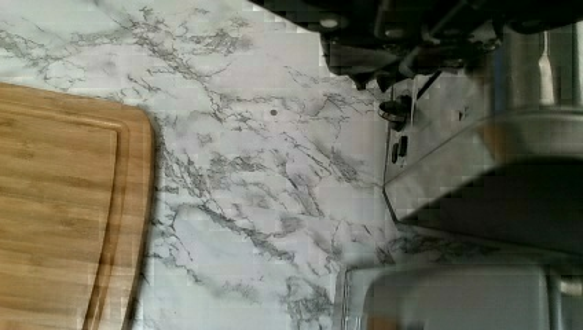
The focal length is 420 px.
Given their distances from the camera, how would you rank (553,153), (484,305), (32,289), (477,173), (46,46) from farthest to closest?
(46,46) > (32,289) > (477,173) > (553,153) > (484,305)

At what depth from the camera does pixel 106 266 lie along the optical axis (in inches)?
11.82

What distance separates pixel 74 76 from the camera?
0.361 metres

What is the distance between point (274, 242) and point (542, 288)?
221 millimetres

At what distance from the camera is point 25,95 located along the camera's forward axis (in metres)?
0.330

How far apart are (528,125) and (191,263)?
0.247m

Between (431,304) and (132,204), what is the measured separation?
25.2 centimetres

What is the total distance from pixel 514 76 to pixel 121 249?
274mm

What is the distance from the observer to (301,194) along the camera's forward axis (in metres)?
0.358

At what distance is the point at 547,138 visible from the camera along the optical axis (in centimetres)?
20.1

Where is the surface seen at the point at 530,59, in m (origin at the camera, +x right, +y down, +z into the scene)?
(0.116, -0.050, 0.212)

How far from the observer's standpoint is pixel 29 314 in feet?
0.931

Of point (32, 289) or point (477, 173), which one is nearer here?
point (477, 173)

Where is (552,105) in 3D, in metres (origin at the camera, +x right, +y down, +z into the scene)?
(0.120, -0.026, 0.201)

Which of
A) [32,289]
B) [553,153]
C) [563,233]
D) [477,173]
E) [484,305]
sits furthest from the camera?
[563,233]

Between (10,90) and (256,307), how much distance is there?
9.99 inches

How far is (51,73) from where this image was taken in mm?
358

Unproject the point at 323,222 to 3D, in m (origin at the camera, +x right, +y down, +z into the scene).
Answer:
(0.021, 0.051, 0.353)

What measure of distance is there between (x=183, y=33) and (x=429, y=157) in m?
0.250

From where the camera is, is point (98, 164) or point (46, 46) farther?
point (46, 46)

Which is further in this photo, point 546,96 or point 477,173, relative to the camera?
point 477,173

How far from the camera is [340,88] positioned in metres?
0.395

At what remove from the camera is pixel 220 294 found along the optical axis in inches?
12.69
